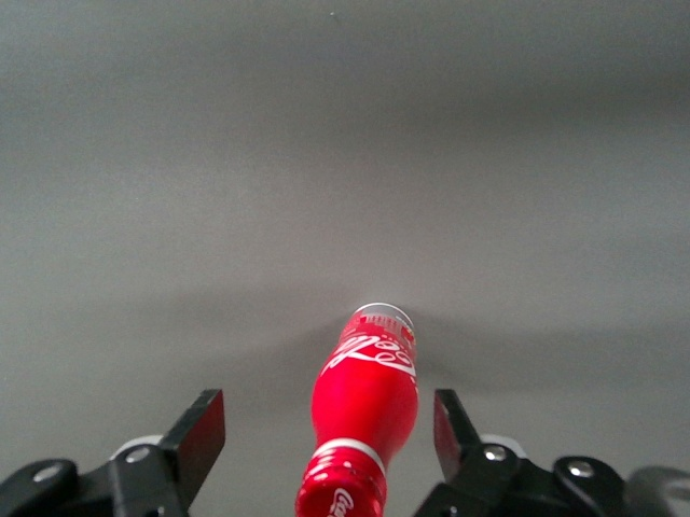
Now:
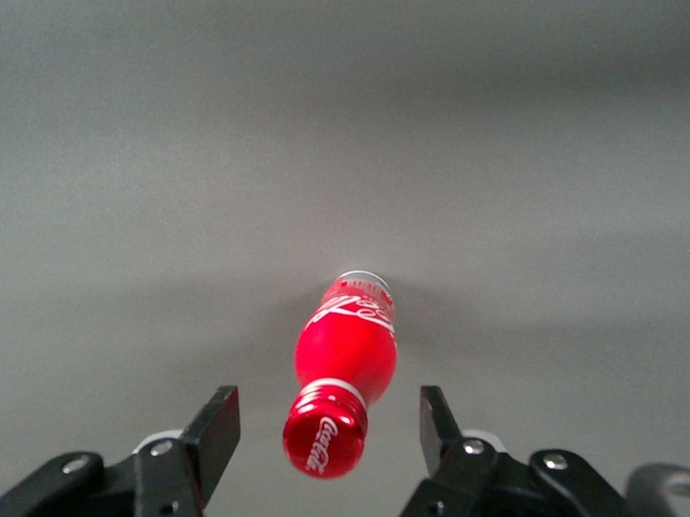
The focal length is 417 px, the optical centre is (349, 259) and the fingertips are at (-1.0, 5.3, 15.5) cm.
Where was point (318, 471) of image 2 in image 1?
out of view
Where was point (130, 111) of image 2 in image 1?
[149, 146]
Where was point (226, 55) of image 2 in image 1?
[242, 87]
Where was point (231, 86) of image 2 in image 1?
[247, 118]
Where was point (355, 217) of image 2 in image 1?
[374, 247]
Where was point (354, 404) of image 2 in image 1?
[370, 470]
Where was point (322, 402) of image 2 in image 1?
[337, 470]
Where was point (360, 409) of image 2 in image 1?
[377, 474]
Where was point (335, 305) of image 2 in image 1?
[353, 348]
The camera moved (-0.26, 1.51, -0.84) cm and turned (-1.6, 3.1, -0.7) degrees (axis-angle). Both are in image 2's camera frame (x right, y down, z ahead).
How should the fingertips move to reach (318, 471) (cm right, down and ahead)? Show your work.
Match in image 1: out of view, so can't triangulate
Depth ~ 14.4 cm
Right of the camera = (x - centre x) * depth / focal length = (318 - 349) * 14.4 / 417 = -1.1 cm
Down from the camera = (y - centre y) * depth / focal length = (471 - 259) * 14.4 / 417 = 7.3 cm
From the fingertips = (right, down, depth) - fingertips = (-1.1, 7.3, 14.4) - (-1.0, 5.3, 15.5) = (-0.1, 2.0, -1.1) cm
Is that point where the fingertips would close? no
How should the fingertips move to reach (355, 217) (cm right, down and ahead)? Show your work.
Match in image 1: (374, 247)
Lens distortion: small
Corrected for the turn = (374, 247) rotated by (1.6, -3.1, 0.7) degrees = (352, 236)
Parallax in y = 236 - 217 = 19 px
Pixels from centre = 236 - 259 = -23 px
Depth = (focal length * move down - pixels from centre * move ahead) / parallax = (417 * 1.51 - (-23) * (-0.84)) / 19 = (629.67 - 19.32) / 19 = 610.35 / 19 = 32.1 cm
Right of the camera = (x - centre x) * depth / focal length = (355 - 349) * 32.1 / 417 = 0.5 cm
Down from the camera = (y - centre y) * depth / focal length = (217 - 259) * 32.1 / 417 = -3.2 cm
From the fingertips = (right, down, depth) - fingertips = (0.5, -3.2, 32.1) - (-1.0, 5.3, 15.5) = (1.5, -8.5, 16.6) cm
Is that point where the fingertips would close? no
